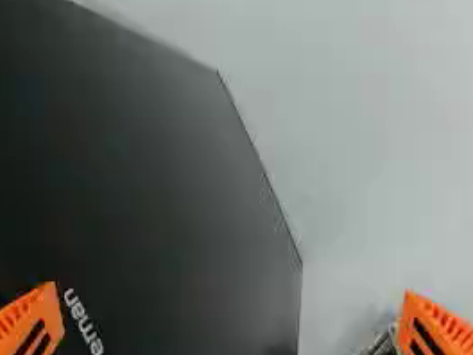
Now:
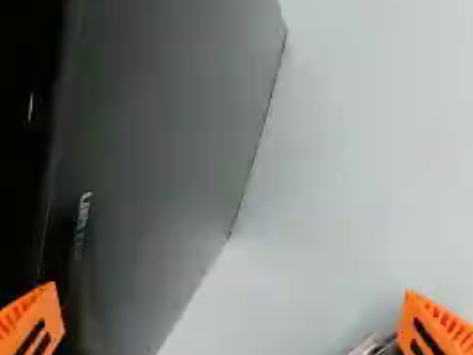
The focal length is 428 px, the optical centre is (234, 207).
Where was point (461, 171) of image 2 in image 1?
[409, 176]
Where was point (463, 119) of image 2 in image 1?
[400, 127]
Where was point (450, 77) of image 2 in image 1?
[379, 91]
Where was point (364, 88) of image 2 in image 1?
[301, 114]
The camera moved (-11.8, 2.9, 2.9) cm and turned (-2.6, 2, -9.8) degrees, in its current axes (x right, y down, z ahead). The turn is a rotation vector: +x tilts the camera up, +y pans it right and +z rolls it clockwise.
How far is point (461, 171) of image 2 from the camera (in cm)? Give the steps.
Match in image 1: (409, 176)
Lens distortion: small
Corrected for the turn = (409, 176) rotated by (2.6, -2, 9.8) degrees = (397, 186)
Shift in x = 397 − 461 = -64 px
Pixels from centre = 397 − 234 = 163 px
Depth = (focal length × move right − pixels from centre × move ahead) ÷ shift = (428 × (-11.8) − 163 × 2.9) ÷ (-64) = (-5050.4 − 472.7) ÷ (-64) = -5523.1 ÷ (-64) = 86.3 cm
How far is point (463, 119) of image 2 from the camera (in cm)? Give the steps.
Match in image 1: (400, 127)
Lens distortion: small
Corrected for the turn = (400, 127) rotated by (2.6, -2, 9.8) degrees = (397, 136)
Shift in x = 397 − 463 = -66 px
Pixels from centre = 397 − 234 = 163 px
Depth = (focal length × move right − pixels from centre × move ahead) ÷ shift = (428 × (-11.8) − 163 × 2.9) ÷ (-66) = (-5050.4 − 472.7) ÷ (-66) = -5523.1 ÷ (-66) = 83.7 cm
